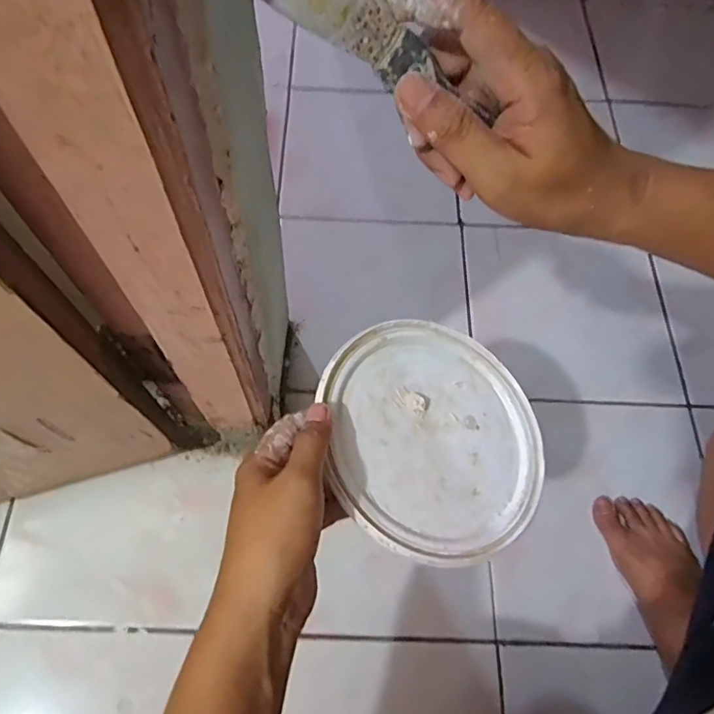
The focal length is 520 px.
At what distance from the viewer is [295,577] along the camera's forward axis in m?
0.28

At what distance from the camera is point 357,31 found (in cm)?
22.6

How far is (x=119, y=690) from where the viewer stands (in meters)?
0.57

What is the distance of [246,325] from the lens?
0.43 meters

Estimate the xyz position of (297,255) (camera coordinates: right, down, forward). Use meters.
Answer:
(-0.092, -0.156, 0.800)

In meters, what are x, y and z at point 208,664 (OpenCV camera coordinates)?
(-0.074, 0.153, 0.259)

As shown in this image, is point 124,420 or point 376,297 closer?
point 124,420

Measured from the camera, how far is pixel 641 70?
4.052ft

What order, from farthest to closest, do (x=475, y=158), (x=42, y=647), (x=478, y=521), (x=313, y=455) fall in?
(x=42, y=647), (x=478, y=521), (x=313, y=455), (x=475, y=158)

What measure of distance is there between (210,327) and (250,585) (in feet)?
0.59

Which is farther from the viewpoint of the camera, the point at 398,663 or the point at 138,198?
the point at 398,663

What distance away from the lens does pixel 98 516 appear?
64.1cm

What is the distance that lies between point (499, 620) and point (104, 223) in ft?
2.04

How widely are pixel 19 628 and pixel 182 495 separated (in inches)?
8.88

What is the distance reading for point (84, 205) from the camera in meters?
0.26

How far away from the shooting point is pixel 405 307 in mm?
820

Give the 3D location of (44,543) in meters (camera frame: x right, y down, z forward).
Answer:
(-0.384, 0.228, 0.629)

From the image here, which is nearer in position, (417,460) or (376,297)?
(417,460)

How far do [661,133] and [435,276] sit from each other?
1.789ft

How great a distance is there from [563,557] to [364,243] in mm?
520

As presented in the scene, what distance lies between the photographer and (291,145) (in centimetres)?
90.6

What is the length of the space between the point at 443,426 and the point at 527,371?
16.30 inches

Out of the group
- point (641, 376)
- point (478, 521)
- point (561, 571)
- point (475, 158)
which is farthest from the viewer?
point (641, 376)
